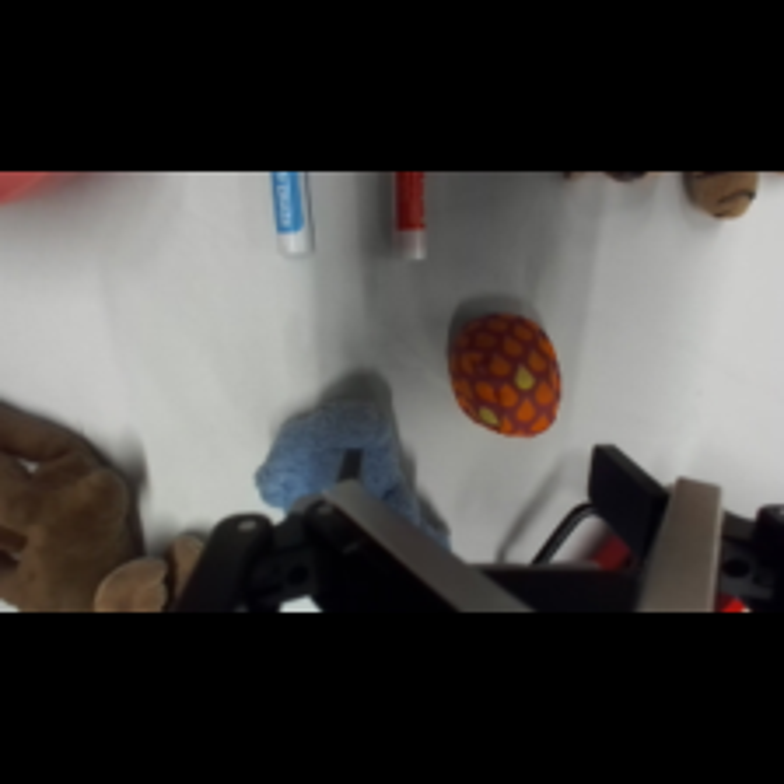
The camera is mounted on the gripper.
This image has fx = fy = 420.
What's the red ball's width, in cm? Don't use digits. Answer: six centimetres
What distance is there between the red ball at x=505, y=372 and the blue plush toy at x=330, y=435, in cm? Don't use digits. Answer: ten centimetres
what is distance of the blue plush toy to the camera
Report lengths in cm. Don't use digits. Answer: twenty-four centimetres
